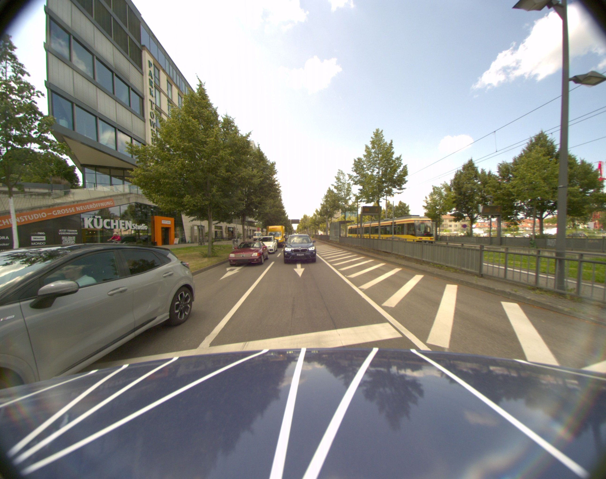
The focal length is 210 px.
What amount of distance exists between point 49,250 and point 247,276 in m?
19.4

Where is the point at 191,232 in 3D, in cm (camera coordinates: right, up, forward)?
(-2031, 173, 3819)

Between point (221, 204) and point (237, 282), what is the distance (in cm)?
825

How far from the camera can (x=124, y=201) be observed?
23541mm

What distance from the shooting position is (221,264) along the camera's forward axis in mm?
12599

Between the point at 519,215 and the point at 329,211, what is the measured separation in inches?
977

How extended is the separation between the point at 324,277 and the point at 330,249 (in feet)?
44.2

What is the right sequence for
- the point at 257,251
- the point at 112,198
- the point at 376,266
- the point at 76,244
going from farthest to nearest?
the point at 112,198
the point at 76,244
the point at 257,251
the point at 376,266

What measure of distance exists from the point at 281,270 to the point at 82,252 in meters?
19.7

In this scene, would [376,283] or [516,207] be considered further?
[516,207]

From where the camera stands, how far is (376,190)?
1420 centimetres

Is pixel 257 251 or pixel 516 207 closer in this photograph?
pixel 257 251

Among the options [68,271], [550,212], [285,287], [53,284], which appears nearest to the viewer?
[53,284]

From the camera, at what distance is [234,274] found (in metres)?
9.73

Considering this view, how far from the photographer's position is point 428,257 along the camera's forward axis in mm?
8644

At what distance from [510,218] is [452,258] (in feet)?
103

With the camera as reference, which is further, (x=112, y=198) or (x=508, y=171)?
(x=508, y=171)

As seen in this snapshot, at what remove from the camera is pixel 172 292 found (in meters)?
3.65

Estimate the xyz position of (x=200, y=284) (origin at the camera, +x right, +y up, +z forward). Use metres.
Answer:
(-3.89, -1.58, 7.96)

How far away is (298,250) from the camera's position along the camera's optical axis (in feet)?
36.7

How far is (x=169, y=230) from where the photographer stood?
31.6m

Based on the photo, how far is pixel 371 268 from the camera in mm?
10192

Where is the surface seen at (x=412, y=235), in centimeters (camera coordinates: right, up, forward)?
(1138, 68, 2237)
